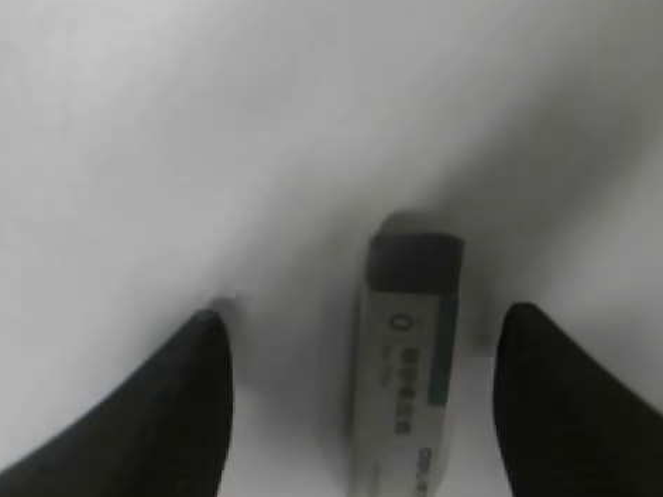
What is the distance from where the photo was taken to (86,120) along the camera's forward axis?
0.113 metres

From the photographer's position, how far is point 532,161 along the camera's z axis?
113 millimetres

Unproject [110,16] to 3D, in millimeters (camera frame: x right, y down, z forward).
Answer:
(-33, -35, 106)

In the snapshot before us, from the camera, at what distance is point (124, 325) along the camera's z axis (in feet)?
0.419

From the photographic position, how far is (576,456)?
0.083 meters

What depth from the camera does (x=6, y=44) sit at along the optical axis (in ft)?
0.356

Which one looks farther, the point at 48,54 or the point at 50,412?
the point at 50,412

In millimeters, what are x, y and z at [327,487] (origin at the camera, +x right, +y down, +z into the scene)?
(-1, 48, 141)

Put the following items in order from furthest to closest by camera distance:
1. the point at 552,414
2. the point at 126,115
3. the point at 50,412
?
1. the point at 50,412
2. the point at 126,115
3. the point at 552,414

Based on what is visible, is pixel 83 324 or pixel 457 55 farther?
pixel 83 324

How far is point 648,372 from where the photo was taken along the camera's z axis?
0.128 meters

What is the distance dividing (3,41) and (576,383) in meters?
0.097

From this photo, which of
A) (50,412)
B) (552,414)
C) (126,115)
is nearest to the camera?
(552,414)

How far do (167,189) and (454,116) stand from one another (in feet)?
0.161

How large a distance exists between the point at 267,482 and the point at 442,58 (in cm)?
8.9

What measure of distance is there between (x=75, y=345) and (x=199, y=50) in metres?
0.059

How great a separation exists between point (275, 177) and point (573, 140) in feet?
0.162

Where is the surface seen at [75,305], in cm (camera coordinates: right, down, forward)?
(-4.5, 1.0, 12.6)

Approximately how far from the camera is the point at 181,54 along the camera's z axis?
108 millimetres

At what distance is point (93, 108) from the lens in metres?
0.112

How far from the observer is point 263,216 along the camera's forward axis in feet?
0.388

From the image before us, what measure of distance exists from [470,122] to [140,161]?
5.4 centimetres

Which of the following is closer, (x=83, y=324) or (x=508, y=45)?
(x=508, y=45)
